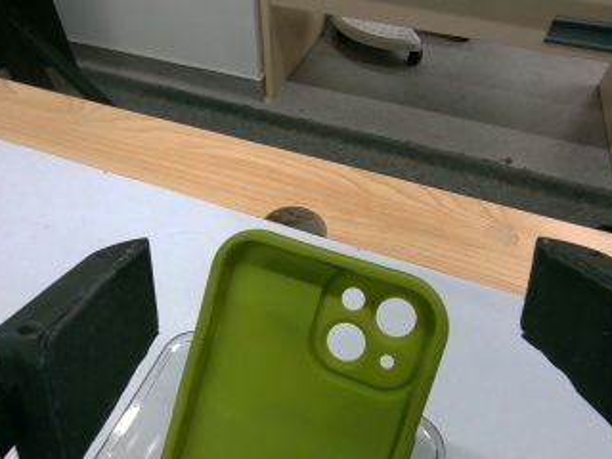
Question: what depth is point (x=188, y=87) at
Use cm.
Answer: 155.8 cm

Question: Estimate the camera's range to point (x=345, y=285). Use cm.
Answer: 13.4 cm

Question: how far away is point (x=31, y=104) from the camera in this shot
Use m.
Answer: 0.410 m

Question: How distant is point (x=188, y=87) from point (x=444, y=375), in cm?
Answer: 156.3 cm

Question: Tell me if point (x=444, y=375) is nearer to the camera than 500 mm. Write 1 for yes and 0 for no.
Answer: 1

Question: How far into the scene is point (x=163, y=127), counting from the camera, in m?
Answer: 0.387 m

